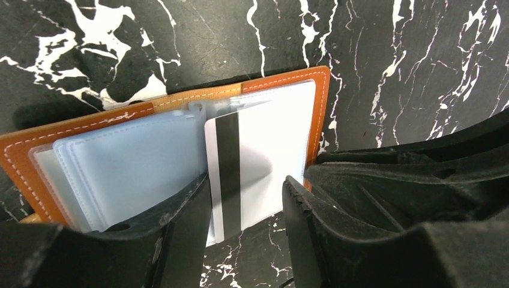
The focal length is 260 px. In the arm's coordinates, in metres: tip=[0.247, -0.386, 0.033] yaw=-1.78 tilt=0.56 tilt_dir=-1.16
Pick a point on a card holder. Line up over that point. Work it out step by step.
Card holder: pixel (129, 162)
Going straight down, the gripper lands at: (243, 174)
Error right in the image ≈ -0.056 m
Error up in the image ≈ 0.026 m
Image right, in the arm's axes = (cos(yaw), sin(yaw)) = (cos(-1.78), sin(-1.78)) = (-0.208, -0.978)
Image up, in the arm's axes = (-sin(yaw), cos(yaw)) = (0.978, -0.208)
Move = error right * image right + error up * image up = -0.056 * (-0.208, -0.978) + 0.026 * (0.978, -0.208) = (0.037, 0.049) m
New position = tip + move = (0.247, -0.386) + (0.037, 0.049) = (0.284, -0.337) m
Length of the move = sqrt(0.037^2 + 0.049^2) = 0.061 m
Lined up before moving (within 0.02 m)? 0.061 >= 0.02, so no
